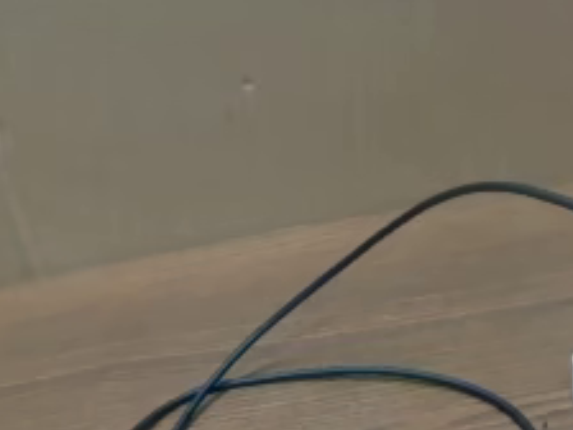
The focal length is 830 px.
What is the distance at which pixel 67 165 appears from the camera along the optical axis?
2.025ft

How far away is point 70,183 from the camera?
0.62 meters

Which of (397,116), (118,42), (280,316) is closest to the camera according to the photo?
(280,316)

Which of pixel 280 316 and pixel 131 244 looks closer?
pixel 280 316

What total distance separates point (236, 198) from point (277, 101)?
0.08 m

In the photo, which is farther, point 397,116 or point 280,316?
point 397,116

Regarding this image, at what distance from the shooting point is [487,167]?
0.65 m

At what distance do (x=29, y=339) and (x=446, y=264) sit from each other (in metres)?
0.28

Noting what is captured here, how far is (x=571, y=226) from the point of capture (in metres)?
0.57

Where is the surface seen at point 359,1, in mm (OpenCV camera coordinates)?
(49, -148, 593)

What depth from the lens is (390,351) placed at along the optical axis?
0.46 metres

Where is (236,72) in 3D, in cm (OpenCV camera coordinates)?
(-3.7, -10.2, 60.4)

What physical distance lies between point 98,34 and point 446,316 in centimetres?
30.8

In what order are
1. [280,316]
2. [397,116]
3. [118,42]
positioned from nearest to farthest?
[280,316]
[118,42]
[397,116]

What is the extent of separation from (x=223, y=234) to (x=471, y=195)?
19.0 centimetres

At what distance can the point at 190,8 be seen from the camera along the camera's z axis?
585 mm

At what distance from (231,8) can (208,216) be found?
0.511ft

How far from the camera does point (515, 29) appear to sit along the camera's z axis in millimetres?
611

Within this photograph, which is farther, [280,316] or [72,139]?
[72,139]

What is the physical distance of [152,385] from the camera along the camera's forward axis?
1.542ft

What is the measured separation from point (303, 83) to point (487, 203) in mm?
160

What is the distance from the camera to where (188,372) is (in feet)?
1.57

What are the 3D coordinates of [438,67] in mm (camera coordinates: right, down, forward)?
(108, -105, 616)
